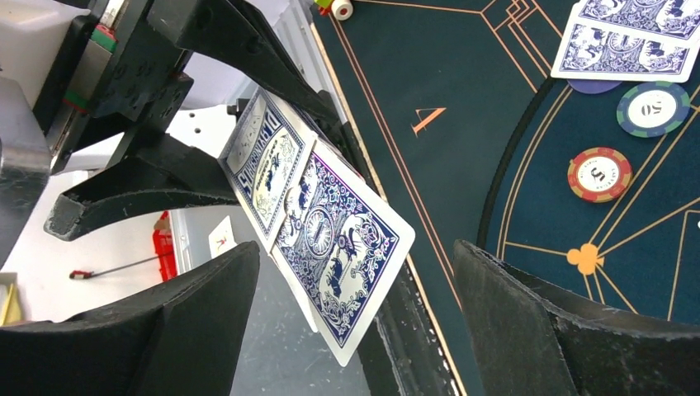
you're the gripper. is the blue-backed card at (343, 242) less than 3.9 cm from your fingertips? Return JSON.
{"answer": true}
